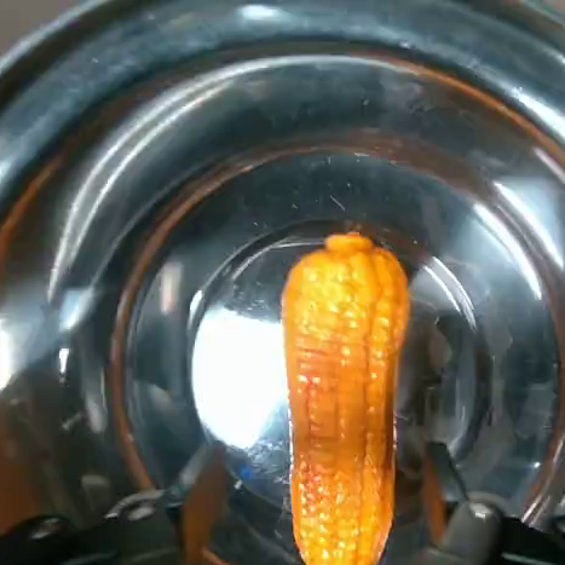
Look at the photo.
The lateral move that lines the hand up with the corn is 0.6 centimetres to the right.
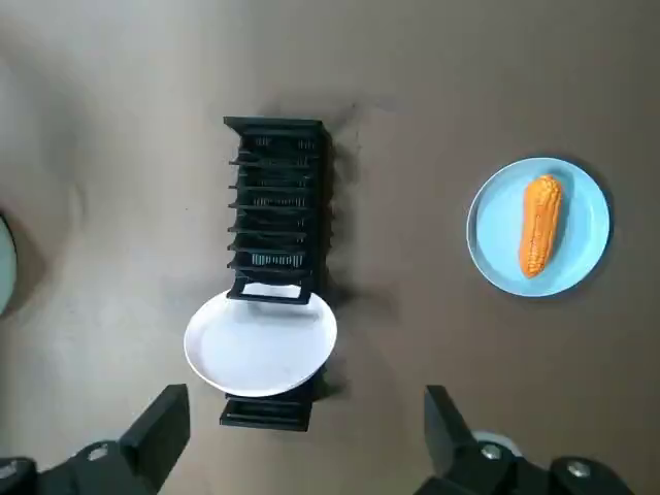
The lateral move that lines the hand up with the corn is 27.1 centimetres to the right.
